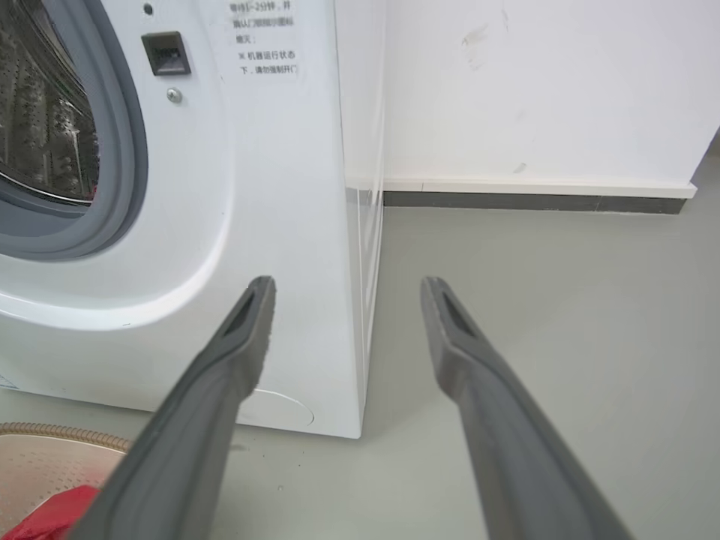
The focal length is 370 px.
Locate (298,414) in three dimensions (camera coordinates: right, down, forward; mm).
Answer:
(-77, 179, 458)

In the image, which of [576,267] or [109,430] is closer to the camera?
[109,430]

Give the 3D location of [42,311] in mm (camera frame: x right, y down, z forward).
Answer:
(-349, 46, 381)

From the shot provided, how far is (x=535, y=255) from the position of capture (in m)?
0.779

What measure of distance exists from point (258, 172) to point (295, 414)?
0.337m

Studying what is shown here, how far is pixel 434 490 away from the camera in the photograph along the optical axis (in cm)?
47.1

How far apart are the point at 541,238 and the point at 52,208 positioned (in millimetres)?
850

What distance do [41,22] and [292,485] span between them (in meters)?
0.796

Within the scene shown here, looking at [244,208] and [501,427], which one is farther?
[244,208]

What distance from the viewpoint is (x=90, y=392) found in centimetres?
50.1

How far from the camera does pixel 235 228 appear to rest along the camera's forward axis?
0.845ft

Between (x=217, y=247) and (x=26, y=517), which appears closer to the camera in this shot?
(x=217, y=247)

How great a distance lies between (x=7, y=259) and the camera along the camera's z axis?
0.347 m

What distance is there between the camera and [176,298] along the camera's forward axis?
33.2cm

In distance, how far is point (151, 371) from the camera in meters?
0.426

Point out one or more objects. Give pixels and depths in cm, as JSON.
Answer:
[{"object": "dark skirting strip", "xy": [538, 202], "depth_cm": 87.3}]

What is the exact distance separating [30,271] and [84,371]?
0.163 meters

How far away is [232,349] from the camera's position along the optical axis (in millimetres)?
81
